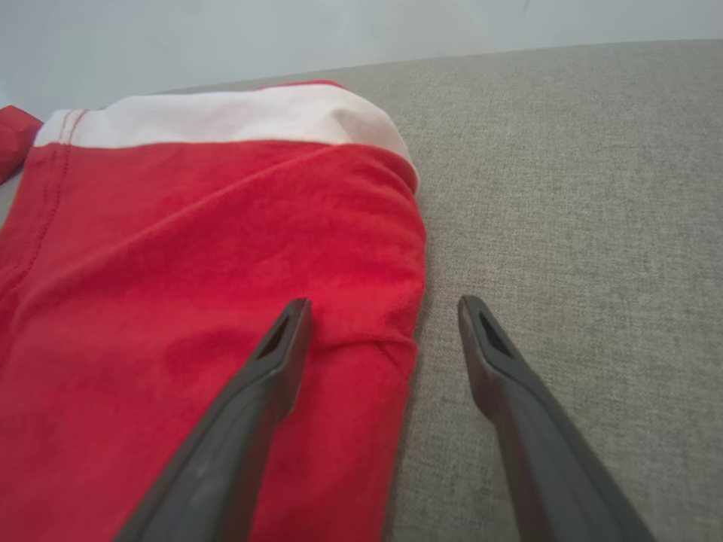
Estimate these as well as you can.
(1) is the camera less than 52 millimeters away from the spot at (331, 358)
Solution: no
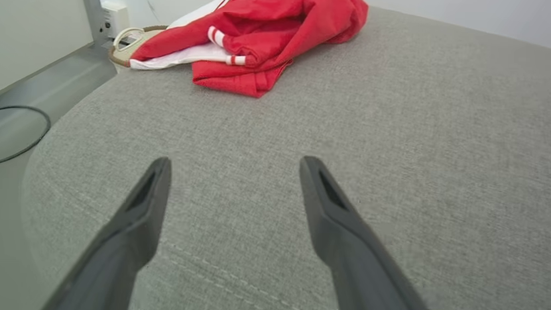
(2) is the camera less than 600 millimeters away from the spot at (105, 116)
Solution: yes
